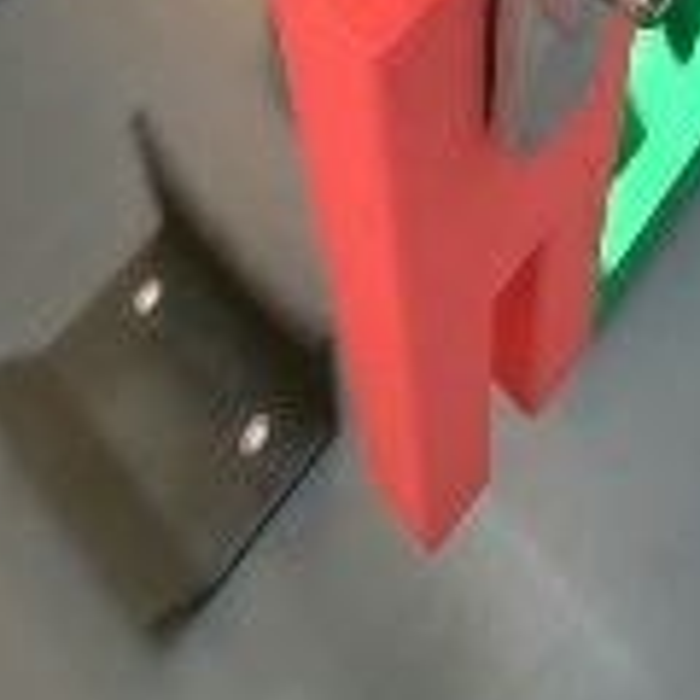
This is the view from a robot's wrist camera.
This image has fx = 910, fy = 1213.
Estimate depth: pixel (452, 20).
0.126 m
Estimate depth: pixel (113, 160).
0.480 m
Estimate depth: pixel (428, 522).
0.236 m
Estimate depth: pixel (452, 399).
0.203 m
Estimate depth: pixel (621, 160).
0.447 m
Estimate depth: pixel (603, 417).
0.423 m
